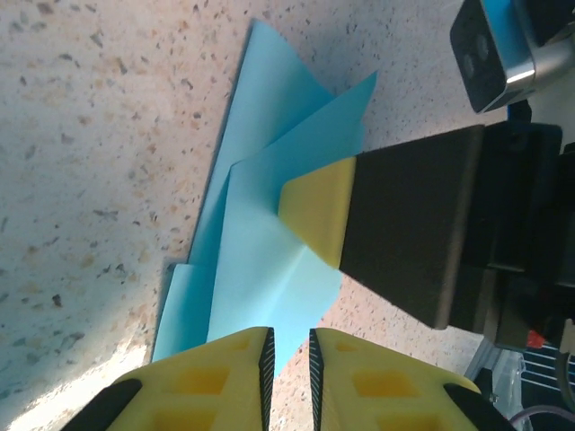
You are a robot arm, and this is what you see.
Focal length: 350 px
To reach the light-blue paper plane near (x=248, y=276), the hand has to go left.
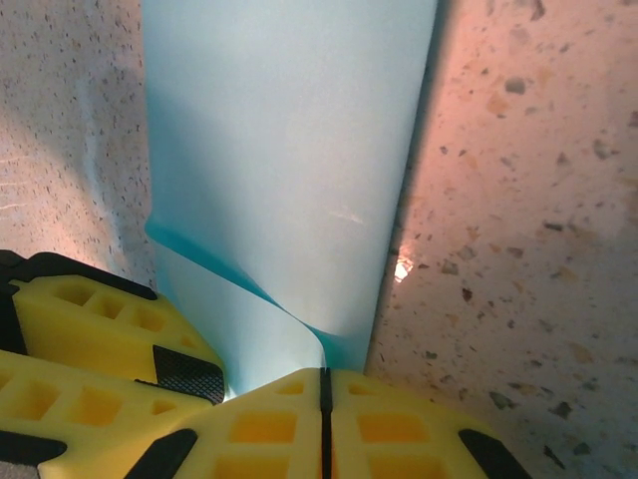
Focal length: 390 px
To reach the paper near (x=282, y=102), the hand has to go left.
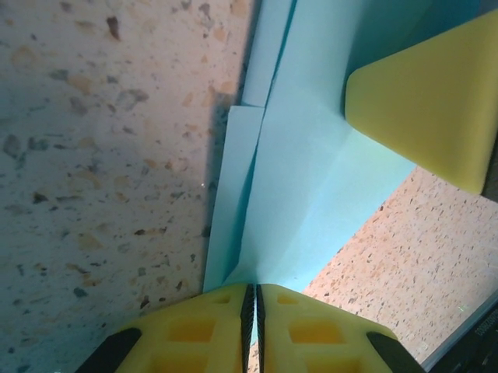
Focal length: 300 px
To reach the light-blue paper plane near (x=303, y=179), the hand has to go right.
